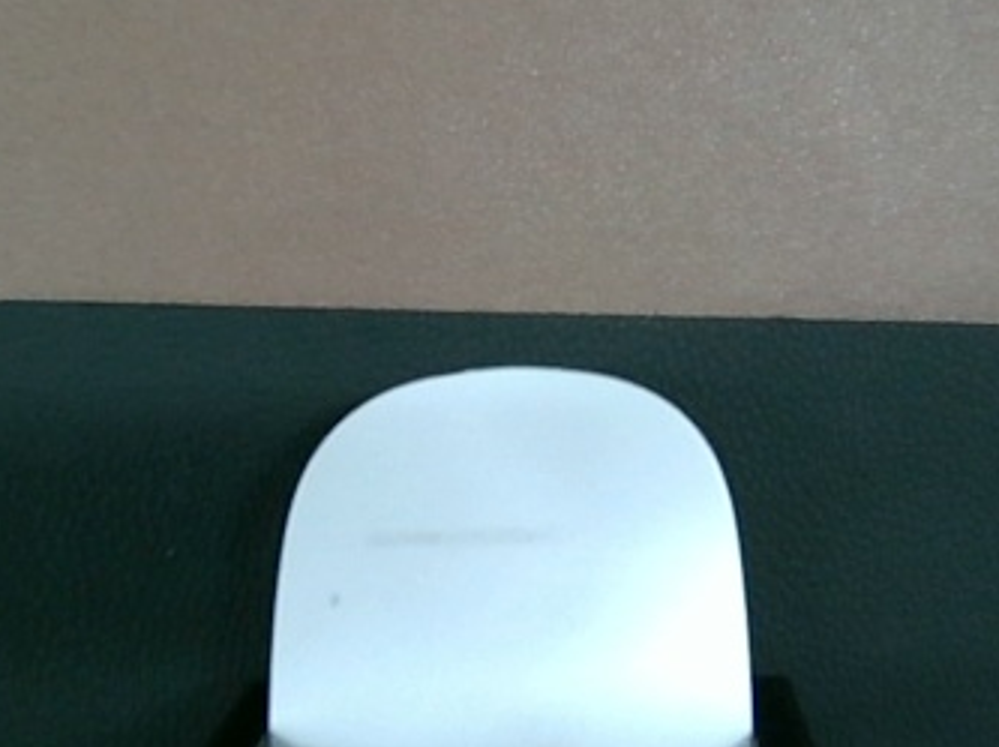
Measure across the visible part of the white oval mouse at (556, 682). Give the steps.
True span ~ 6.0 cm
Opposite edges: (268, 682), (751, 682)
Span in the image = 751 - 268 = 483 px
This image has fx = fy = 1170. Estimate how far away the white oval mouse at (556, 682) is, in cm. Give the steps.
Distance from the camera = focal length * true span / span in the image = 1170 * 6.0 / 483 = 14.5 cm
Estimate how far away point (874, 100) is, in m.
0.175
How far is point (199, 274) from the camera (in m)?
0.162
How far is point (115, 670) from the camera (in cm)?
15.8
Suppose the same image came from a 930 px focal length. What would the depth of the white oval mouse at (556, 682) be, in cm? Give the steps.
Distance from the camera = focal length * true span / span in the image = 930 * 6.0 / 483 = 11.6 cm
